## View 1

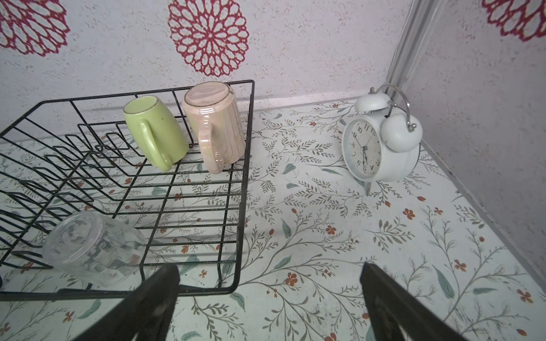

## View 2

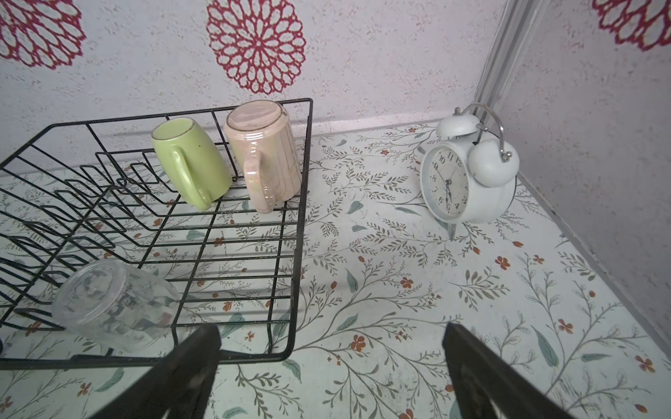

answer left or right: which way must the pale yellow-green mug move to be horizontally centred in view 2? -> Right.
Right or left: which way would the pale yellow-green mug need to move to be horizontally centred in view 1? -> Right.
